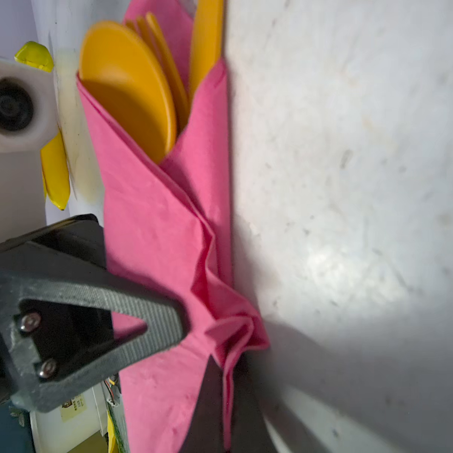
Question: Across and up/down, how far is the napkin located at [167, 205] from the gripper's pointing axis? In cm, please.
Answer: 1.8 cm left and 5.4 cm up.

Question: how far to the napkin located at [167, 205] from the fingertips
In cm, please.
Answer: 5.9 cm.

